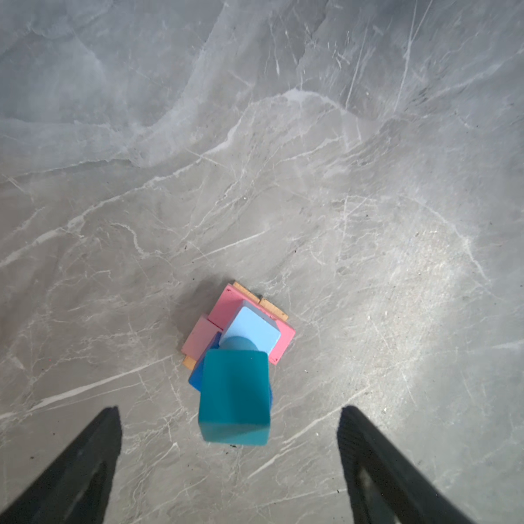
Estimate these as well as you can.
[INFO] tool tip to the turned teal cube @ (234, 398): 41 mm.
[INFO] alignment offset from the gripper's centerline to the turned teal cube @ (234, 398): 3 mm right; 26 mm down.
